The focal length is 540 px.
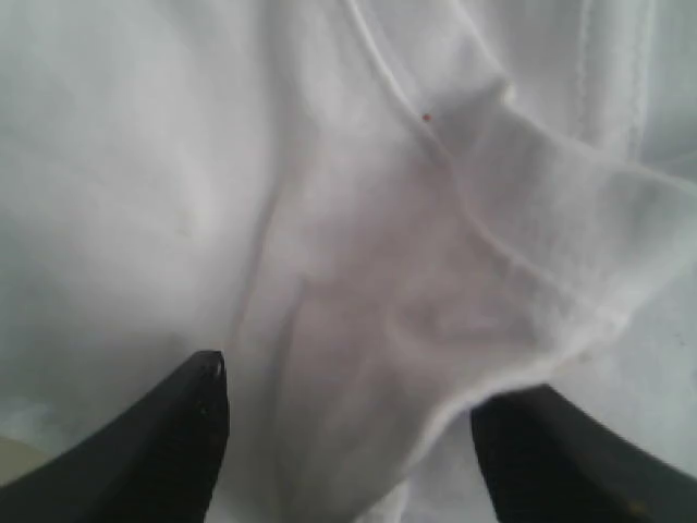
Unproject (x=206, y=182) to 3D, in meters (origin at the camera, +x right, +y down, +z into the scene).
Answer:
(-0.037, -0.016, 0.142)

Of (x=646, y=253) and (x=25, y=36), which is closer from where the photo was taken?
(x=646, y=253)

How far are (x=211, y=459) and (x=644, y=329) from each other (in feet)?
0.32

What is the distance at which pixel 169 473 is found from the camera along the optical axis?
0.281 ft

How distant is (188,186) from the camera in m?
0.14

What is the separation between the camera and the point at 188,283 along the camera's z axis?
14.5cm

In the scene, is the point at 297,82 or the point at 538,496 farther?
the point at 297,82

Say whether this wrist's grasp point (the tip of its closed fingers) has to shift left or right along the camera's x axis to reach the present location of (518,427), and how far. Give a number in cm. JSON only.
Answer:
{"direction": "right", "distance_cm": 2.8}

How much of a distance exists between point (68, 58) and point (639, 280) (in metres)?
0.16

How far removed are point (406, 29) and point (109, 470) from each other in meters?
0.11

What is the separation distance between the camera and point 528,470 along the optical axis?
0.294 feet

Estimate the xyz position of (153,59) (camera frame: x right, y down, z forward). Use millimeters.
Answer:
(-51, -48, 144)

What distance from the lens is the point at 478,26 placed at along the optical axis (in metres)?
0.13

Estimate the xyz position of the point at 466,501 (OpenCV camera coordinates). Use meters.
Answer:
(0.031, 0.068, 0.141)

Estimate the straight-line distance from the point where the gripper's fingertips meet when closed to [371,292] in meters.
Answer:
0.03

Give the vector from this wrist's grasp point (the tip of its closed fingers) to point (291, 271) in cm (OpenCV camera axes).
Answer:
(-1.6, -2.6, 2.2)

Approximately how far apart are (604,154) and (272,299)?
0.290 ft

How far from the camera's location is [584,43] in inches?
4.89

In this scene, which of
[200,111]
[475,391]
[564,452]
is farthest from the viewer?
[200,111]

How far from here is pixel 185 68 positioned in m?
0.14

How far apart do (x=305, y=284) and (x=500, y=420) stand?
6.1 cm

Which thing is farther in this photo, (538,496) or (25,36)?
(25,36)

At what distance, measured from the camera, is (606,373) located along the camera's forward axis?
12.6 cm

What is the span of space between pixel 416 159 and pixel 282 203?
0.04 m

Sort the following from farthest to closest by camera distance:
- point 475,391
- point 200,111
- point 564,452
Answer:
point 200,111 → point 475,391 → point 564,452

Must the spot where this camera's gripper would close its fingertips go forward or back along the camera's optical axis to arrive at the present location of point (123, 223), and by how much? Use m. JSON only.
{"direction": "forward", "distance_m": 0.028}

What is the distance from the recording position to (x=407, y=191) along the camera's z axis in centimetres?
13.6
